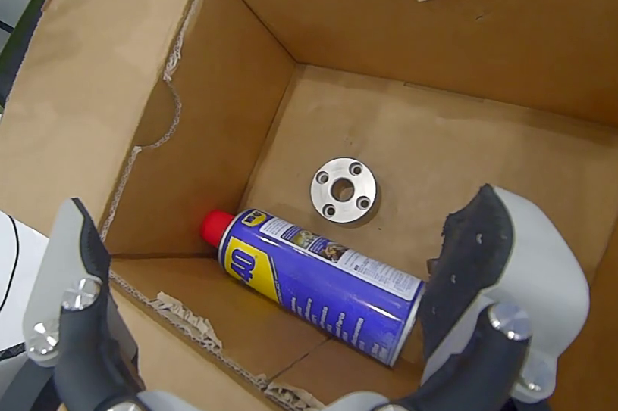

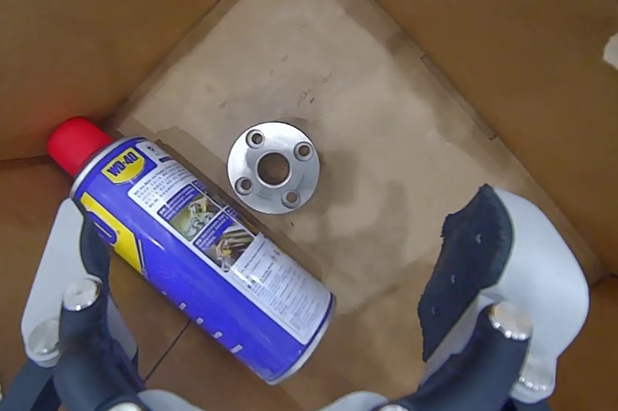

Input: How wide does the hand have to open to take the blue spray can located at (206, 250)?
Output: roughly 61 mm
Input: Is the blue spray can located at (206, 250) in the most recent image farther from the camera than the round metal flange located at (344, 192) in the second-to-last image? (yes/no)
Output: no
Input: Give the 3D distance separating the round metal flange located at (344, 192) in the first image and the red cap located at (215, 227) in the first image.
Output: roughly 120 mm
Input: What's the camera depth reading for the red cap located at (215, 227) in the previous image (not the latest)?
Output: roughly 332 mm
